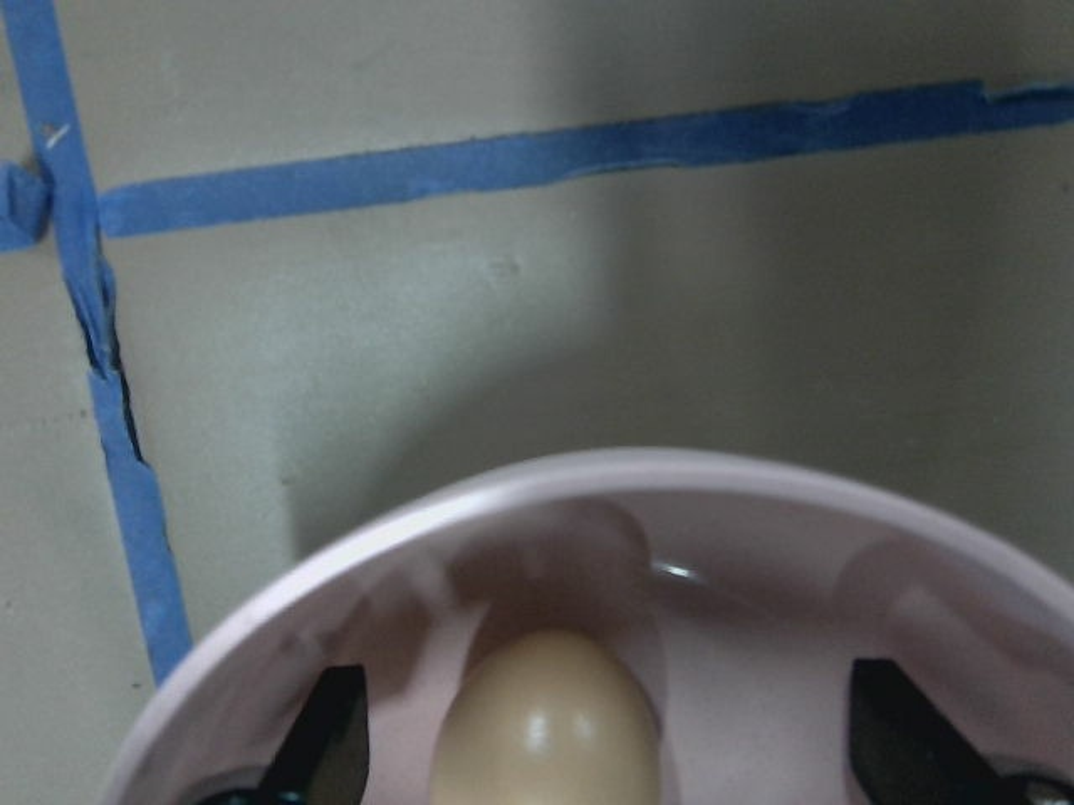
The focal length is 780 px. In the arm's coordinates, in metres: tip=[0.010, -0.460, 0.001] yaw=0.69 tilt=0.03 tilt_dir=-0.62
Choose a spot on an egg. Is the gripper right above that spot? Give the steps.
Egg: pixel (547, 720)
Spot straight below the gripper: (602, 684)
Offset right in the picture ≈ -0.011 m
Offset up in the picture ≈ 0.007 m (measured parallel to the ground, though from here the point appears below the landing spot)
Picture right, in the arm's axes = (cos(yaw), sin(yaw)) = (cos(0.69), sin(0.69)) = (0.771, 0.637)
Picture up, in the arm's axes = (-sin(yaw), cos(yaw)) = (-0.637, 0.771)
Move = offset right * picture right + offset up * picture up = -0.011 * (0.771, 0.637) + 0.007 * (-0.637, 0.771) = (-0.013, -0.002) m
New position = tip + move = (0.010, -0.460) + (-0.013, -0.002) = (-0.003, -0.462) m
Length of the move = sqrt((-0.013)^2 + (-0.002)^2) = 0.013 m
Lined up (within 0.02 m)? 0.013 < 0.02, so yes
